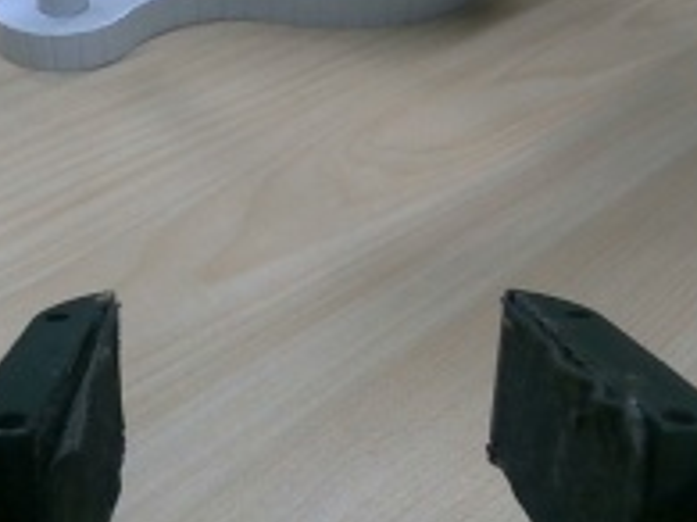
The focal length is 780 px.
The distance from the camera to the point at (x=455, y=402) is 7.8 inches.
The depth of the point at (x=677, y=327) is 9.1 inches.
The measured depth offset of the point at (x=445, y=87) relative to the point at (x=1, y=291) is 4.1 inches.
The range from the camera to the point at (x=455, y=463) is 7.3 inches.
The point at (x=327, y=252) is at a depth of 9.2 inches.
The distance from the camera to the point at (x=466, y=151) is 11.0 inches.
